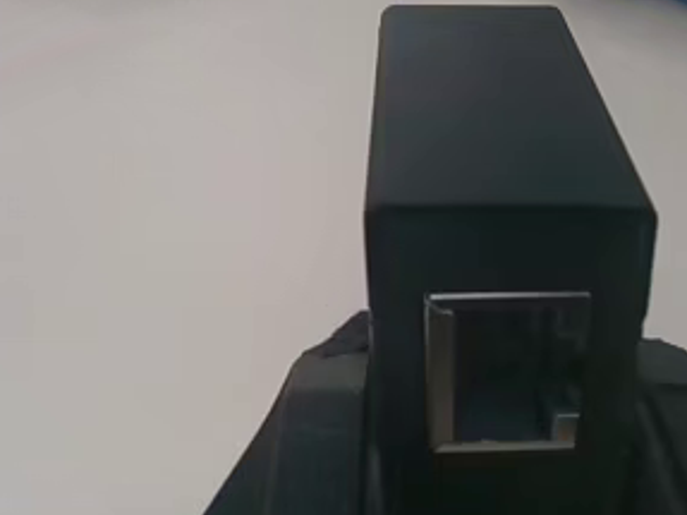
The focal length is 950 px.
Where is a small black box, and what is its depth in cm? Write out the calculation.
Pixel: (508, 202)
Opposite edges: (372, 370), (633, 370)
Apparent size = 633 - 372 = 261 px
True size: about 1.9 cm
Distance from the camera = focal length * true size / apparent size = 950 * 1.9 / 261 = 6.9 cm
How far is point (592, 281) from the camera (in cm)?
6.7
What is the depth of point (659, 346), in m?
0.086
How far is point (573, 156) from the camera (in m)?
0.072
